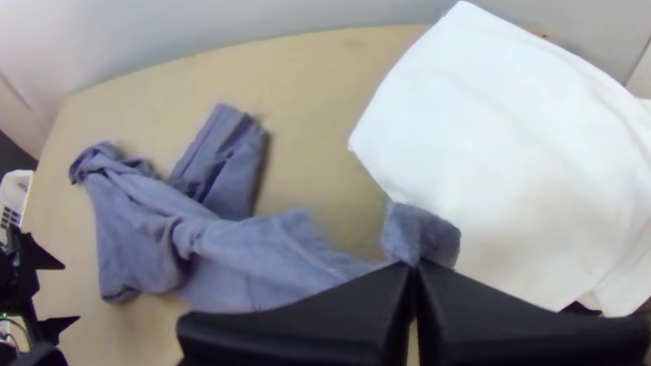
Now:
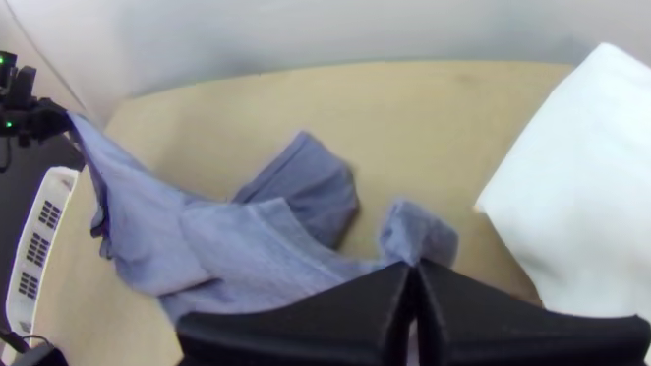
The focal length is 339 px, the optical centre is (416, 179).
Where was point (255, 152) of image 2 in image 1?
[184, 126]
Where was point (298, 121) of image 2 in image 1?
[218, 95]
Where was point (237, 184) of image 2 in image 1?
[174, 158]
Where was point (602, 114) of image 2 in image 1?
[447, 62]
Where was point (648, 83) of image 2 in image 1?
[495, 32]
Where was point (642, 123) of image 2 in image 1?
[480, 66]
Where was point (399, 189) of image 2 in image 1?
[297, 142]
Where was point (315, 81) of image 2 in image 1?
[232, 58]
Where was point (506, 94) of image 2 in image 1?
[392, 55]
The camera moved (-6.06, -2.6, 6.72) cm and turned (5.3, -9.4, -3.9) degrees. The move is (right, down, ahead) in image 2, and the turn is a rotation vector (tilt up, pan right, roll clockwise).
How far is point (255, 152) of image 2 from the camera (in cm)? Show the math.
Same point in image 1: (184, 126)
Lens distortion: too large to triangulate
Depth ≈ 42.3 cm
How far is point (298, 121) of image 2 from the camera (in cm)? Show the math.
Same point in image 1: (218, 95)
Lens distortion: too large to triangulate
Depth ≈ 44.0 cm
